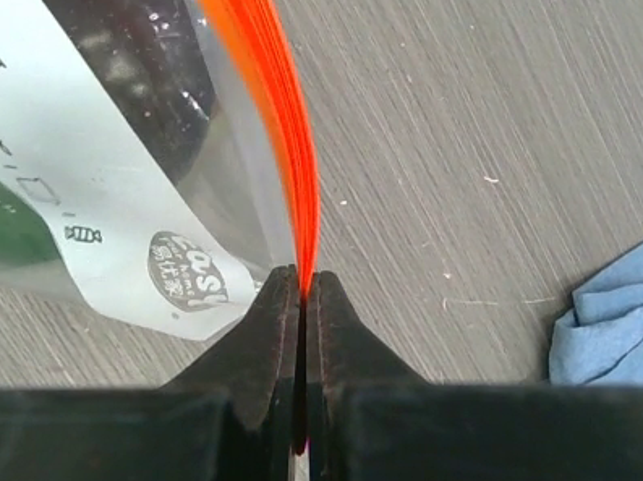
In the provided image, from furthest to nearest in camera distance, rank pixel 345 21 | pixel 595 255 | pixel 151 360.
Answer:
pixel 595 255, pixel 345 21, pixel 151 360

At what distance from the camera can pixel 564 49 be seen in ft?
1.488

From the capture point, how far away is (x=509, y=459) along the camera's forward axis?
0.033 m

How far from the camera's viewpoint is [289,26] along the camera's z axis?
358mm

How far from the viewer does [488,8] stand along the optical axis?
1.386ft

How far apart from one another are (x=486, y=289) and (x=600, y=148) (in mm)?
148

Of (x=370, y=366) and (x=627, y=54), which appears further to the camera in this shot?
(x=627, y=54)

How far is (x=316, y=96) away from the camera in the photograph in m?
0.367

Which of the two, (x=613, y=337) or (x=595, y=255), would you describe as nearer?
(x=613, y=337)

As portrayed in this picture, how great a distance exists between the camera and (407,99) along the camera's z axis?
15.54 inches

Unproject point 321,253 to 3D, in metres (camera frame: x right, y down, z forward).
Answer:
(0.000, 0.007, 0.370)

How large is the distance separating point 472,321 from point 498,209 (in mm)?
76

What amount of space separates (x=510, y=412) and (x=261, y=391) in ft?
0.158

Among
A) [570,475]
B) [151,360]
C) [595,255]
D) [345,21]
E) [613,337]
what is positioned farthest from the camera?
[595,255]

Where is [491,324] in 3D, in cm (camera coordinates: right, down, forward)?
(11.3, 5.5, 42.6)

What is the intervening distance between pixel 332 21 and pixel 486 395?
0.363m

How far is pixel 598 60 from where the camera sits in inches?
18.46

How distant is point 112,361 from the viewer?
1.049 ft

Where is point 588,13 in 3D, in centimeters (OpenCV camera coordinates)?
(19.9, -16.9, 46.4)

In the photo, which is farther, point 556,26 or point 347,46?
point 556,26

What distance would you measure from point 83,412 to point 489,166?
41.4cm

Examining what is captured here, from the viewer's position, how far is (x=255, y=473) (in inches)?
2.04
